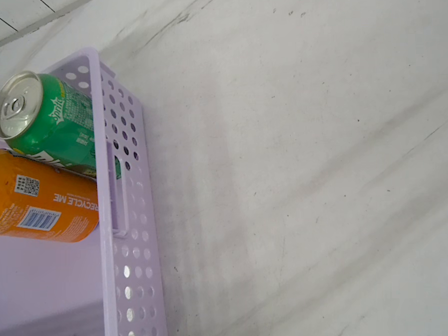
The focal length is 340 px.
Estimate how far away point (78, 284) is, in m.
0.34
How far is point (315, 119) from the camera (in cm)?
29.7
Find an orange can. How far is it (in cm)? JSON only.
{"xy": [5, 194], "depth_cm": 25.8}
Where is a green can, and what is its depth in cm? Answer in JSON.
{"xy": [41, 117], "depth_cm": 25.8}
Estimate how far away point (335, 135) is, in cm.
28.7
